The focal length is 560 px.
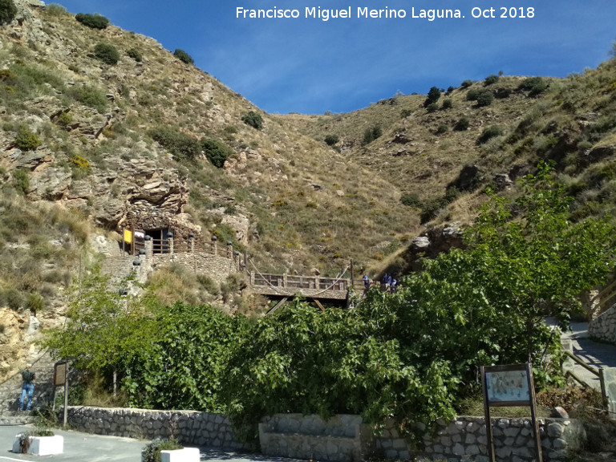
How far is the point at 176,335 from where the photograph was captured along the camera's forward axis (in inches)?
625

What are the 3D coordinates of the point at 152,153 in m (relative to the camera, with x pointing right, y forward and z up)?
(-11.53, 41.33, 5.74)

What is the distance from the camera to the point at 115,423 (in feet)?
45.7

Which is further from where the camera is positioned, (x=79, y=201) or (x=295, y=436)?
(x=79, y=201)

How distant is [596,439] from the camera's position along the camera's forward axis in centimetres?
960

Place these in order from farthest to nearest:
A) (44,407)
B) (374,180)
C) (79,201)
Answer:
1. (374,180)
2. (79,201)
3. (44,407)

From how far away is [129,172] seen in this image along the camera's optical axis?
35.5 metres

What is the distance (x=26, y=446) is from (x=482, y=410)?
29.0ft

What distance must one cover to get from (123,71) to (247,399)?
5792 cm

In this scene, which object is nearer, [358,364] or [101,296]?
[358,364]

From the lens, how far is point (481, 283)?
1087 cm

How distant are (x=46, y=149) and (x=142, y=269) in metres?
10.2

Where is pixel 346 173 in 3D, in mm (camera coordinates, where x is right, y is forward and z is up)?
(4543, 66739, 6758)

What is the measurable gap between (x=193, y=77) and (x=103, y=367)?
5830 centimetres

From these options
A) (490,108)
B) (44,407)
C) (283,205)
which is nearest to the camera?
(44,407)

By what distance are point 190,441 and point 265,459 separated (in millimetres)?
2624

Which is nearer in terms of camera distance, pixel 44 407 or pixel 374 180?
pixel 44 407

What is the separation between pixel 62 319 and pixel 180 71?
173ft

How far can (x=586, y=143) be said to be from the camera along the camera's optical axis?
36751mm

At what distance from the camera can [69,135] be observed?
118ft

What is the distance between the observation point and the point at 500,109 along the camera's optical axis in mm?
78498

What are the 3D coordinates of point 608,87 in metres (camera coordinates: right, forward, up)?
(21.83, 42.18, 10.48)

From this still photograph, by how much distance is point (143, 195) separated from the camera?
115 ft
